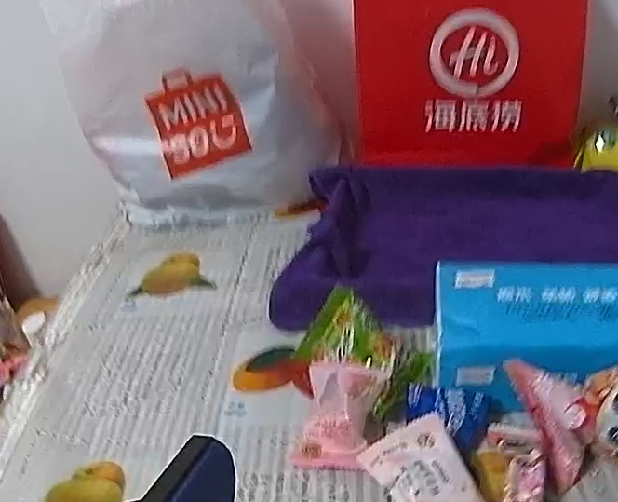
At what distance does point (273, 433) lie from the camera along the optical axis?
0.35 meters

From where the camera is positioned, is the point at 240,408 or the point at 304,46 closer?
the point at 240,408

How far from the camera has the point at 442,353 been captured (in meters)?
0.32

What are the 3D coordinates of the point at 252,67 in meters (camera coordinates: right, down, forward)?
(-0.056, -0.161, 0.494)

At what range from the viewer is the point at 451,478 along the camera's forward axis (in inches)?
10.84

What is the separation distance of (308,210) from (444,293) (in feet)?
0.84

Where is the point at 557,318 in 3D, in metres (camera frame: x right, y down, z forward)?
(0.147, 0.040, 0.317)

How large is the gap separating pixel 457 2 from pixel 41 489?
51.2cm

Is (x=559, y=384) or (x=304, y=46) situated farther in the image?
(x=304, y=46)

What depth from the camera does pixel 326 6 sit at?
1.978 feet

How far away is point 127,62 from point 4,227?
444 millimetres

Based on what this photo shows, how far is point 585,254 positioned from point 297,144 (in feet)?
0.95

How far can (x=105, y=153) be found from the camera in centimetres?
56.2

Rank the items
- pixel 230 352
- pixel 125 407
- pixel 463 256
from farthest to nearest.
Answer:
pixel 463 256
pixel 230 352
pixel 125 407

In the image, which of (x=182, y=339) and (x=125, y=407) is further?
(x=182, y=339)

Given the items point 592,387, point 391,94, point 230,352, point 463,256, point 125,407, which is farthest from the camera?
point 391,94

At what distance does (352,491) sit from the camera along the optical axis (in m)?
0.30

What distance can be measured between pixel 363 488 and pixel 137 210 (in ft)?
1.33

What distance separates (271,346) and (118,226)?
282mm

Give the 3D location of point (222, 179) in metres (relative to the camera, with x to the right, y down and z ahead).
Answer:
(-0.085, -0.069, 0.552)

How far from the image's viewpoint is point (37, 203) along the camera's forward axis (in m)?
0.77

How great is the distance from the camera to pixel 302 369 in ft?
1.29

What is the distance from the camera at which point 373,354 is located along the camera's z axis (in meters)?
0.35
